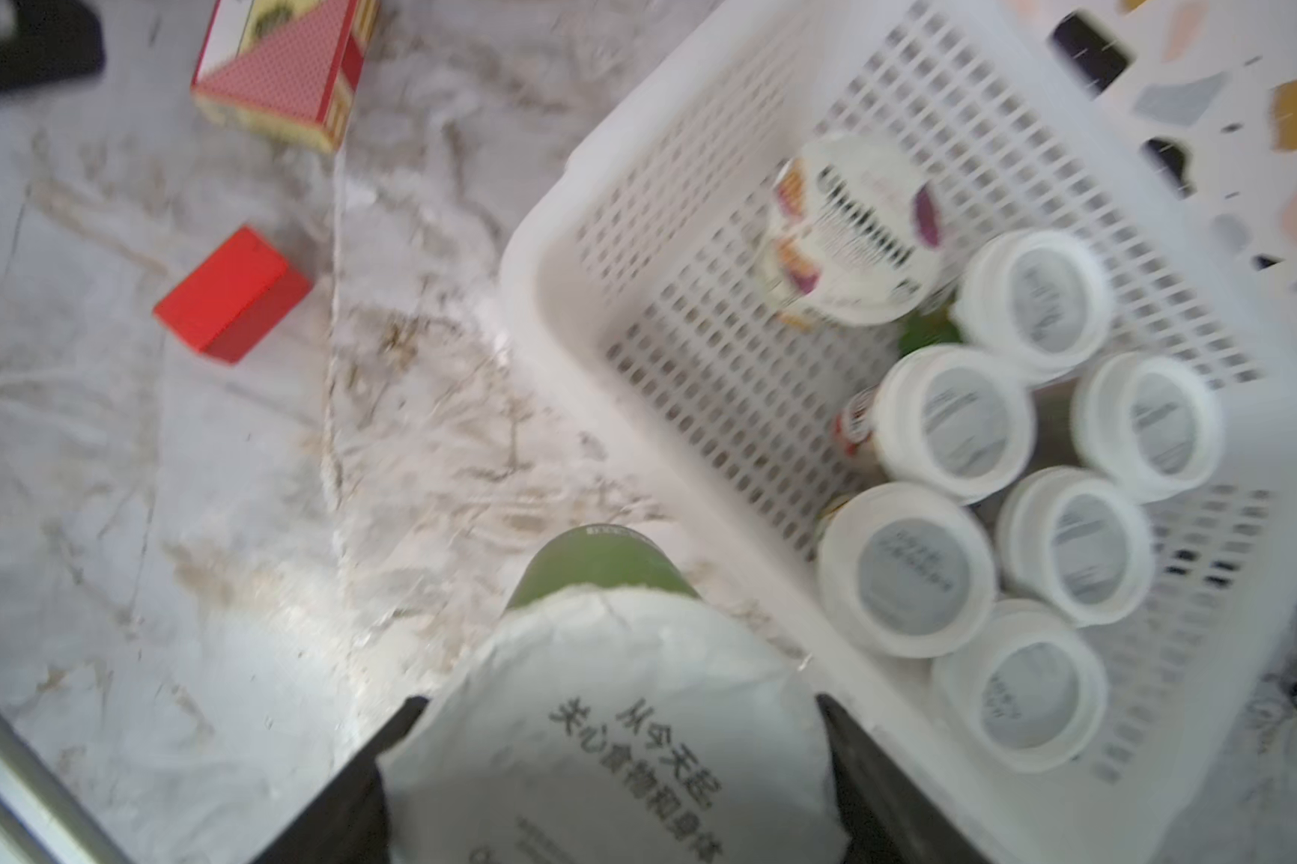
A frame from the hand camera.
> How much is the width of the tipped Chobani cup at pixel 847,237, in mm?
91 mm.
> The green foil-lidded cup at pixel 600,773 is how far from the tipped Chobani cup at pixel 847,237, in mm?
258 mm.
> How far does the green foil-lidded cup at pixel 600,773 lie from the point of view of this shot, in mm?
69 mm.
> Which of the basket and the tipped Chobani cup at pixel 847,237 is at the greater distance from the camera?
The tipped Chobani cup.
